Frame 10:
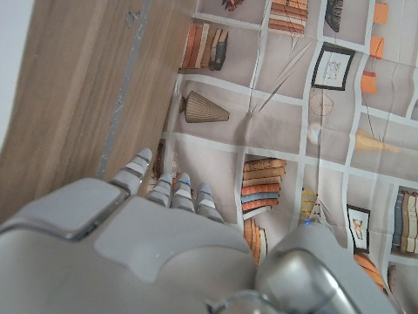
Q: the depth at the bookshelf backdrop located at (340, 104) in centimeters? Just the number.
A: 54.1
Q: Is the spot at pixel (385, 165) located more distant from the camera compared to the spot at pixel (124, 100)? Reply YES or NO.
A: YES.
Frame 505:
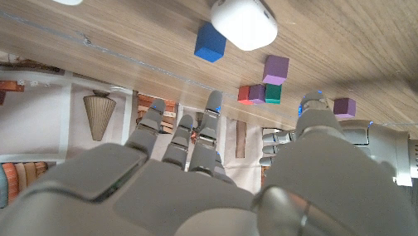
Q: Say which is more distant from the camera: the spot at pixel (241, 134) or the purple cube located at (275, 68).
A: spot at pixel (241, 134)
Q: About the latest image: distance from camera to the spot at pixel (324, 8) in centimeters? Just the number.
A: 15.0
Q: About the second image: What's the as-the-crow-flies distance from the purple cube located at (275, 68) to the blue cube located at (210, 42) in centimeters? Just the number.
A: 9.0
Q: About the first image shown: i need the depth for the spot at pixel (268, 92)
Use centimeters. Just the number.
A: 54.1
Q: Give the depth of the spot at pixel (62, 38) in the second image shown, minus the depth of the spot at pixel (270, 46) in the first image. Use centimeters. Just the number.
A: -21.6
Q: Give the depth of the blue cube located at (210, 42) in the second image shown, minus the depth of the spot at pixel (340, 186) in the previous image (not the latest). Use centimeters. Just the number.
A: -31.9
